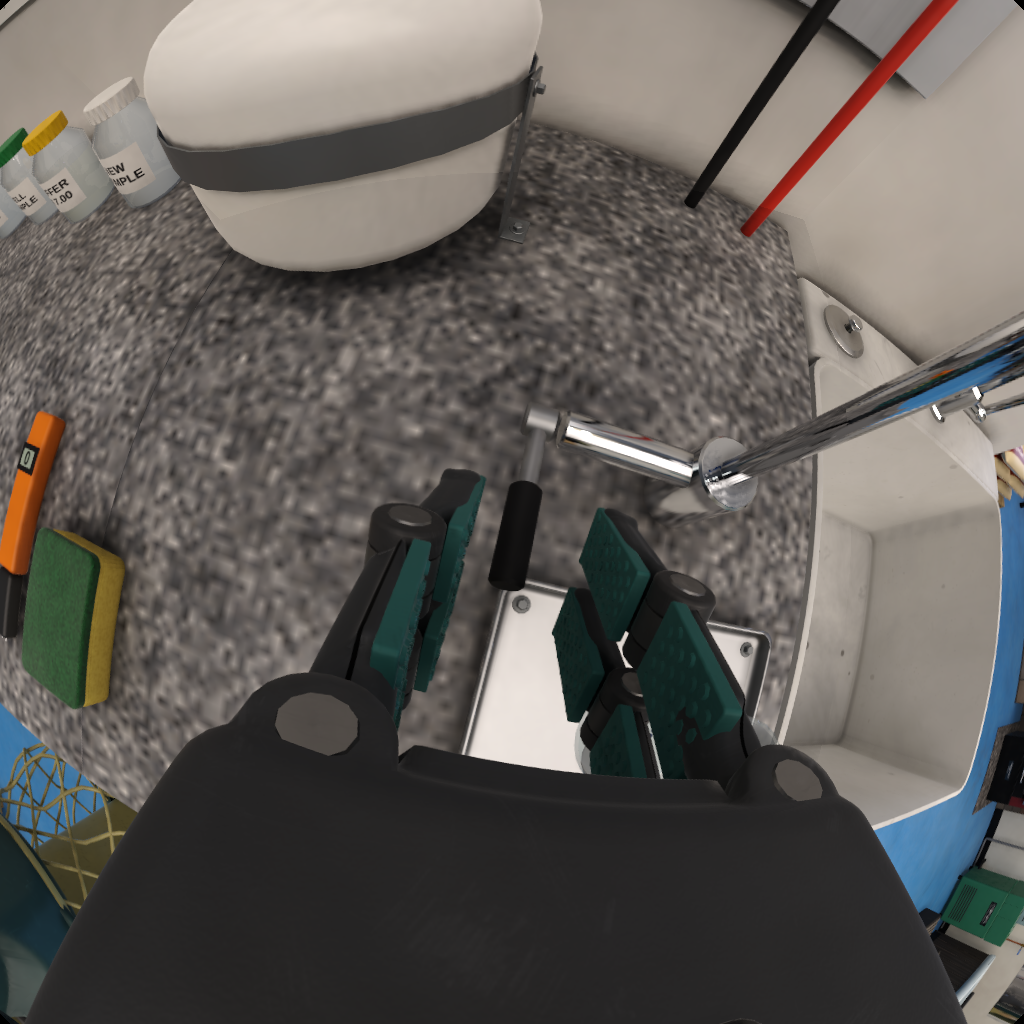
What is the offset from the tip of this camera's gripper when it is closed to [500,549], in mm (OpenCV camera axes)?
(-7, -9, 28)

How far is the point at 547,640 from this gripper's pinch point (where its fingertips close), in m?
0.10

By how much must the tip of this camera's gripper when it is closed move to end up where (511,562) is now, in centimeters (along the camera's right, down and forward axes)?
(-0.3, -0.4, 2.4)

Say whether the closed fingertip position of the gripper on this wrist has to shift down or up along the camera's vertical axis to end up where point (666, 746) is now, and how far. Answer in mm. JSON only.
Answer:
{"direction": "down", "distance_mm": 19}

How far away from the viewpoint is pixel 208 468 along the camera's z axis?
202 mm

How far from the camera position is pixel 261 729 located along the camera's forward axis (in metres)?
0.03

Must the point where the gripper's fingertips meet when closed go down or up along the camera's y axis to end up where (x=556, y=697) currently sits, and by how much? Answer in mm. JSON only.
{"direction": "down", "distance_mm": 74}

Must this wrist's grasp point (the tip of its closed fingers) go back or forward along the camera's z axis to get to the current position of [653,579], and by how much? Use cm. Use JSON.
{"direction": "back", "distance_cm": 3.4}

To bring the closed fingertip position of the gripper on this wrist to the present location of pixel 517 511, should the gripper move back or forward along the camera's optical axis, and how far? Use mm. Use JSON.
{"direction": "forward", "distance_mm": 33}

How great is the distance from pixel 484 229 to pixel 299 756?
1.021 feet

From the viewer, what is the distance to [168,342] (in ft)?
0.68

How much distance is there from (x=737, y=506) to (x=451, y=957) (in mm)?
196

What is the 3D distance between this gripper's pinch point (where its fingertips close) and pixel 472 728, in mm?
106

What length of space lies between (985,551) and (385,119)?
0.93 meters

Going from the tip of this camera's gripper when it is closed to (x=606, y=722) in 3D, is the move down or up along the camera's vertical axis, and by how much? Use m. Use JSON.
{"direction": "down", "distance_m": 0.031}

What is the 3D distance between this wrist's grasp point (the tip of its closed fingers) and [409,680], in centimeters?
4.5

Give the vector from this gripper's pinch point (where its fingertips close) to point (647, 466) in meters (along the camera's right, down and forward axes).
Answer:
(0.057, -0.042, 0.058)

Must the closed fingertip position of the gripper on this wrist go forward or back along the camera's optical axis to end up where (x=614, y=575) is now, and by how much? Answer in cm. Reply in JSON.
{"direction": "back", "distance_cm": 1.9}

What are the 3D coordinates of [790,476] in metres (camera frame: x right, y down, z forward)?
(0.194, -0.025, 0.258)

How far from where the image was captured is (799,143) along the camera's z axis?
0.22 metres
